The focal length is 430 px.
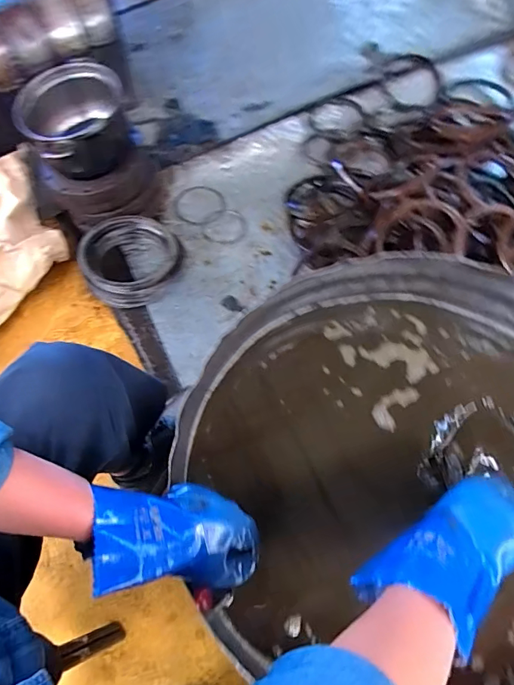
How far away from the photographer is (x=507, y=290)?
581mm

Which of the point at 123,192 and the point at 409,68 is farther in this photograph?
the point at 409,68

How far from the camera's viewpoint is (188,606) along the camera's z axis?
71.6cm

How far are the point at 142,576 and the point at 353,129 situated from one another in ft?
3.883

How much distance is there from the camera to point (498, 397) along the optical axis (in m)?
0.592

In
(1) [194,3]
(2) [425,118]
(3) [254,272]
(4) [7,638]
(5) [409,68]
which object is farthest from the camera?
(1) [194,3]

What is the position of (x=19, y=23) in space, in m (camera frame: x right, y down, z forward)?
(-0.653, -0.861, 1.229)

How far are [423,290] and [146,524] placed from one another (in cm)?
49.0

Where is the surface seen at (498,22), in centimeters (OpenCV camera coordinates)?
(73.5, -97.1, 149.1)

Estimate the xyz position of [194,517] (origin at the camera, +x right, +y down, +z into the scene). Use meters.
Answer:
(-0.063, 0.178, 0.413)

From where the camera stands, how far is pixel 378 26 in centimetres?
155.6

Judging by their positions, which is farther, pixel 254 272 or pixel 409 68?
pixel 409 68

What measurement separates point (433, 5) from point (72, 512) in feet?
5.824

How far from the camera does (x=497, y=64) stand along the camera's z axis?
1.407 m

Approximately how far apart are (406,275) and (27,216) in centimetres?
100.5

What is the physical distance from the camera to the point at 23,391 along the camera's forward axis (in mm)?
423

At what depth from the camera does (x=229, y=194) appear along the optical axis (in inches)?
46.66

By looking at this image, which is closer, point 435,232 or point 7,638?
point 7,638

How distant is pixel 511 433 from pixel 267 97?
1226mm

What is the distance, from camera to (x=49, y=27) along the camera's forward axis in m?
1.300

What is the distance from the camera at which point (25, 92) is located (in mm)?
998

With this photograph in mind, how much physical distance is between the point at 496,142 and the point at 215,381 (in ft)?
3.093

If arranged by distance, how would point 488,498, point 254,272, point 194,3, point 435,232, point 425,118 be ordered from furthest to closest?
point 194,3
point 425,118
point 254,272
point 435,232
point 488,498
